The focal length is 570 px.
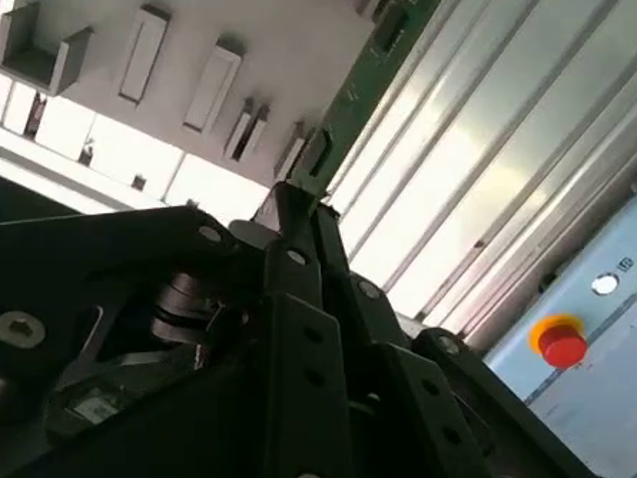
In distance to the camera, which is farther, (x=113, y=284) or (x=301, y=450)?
(x=113, y=284)

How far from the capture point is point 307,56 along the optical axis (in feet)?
1.116

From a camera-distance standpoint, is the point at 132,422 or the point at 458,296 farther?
the point at 458,296

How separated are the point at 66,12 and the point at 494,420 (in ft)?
1.057

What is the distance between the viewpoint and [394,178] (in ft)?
1.292

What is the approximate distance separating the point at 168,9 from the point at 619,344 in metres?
0.382

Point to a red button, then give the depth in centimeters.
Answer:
(560,339), 39.7 centimeters

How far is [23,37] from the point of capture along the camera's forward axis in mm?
313

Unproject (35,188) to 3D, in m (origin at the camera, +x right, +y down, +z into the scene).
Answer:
(-0.198, -0.036, 0.379)

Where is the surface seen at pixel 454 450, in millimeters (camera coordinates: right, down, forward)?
(19, 30, 82)

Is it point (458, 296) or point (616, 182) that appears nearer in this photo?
point (616, 182)

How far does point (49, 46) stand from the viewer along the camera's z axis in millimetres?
328

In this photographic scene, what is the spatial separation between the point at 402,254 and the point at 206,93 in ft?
0.601

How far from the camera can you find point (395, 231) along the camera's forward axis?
0.415 metres

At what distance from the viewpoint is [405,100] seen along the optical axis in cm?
36.7

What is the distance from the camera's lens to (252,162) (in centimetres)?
37.1

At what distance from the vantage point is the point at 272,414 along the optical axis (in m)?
0.071

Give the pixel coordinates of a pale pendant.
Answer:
[634,347]

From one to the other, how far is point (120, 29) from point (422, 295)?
283 mm
